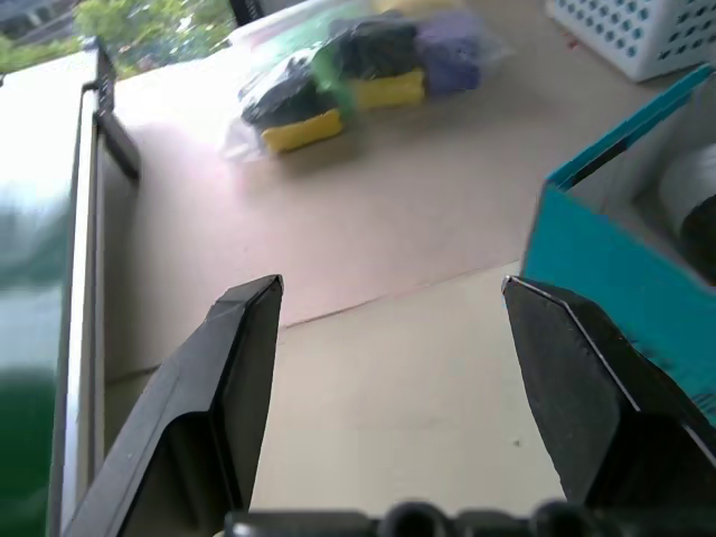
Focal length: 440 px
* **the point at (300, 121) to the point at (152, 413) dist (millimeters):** 341
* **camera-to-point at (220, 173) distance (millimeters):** 390
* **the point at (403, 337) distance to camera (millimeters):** 265
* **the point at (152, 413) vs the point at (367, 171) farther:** point at (367, 171)
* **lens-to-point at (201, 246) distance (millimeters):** 339
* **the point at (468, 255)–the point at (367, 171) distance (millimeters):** 118
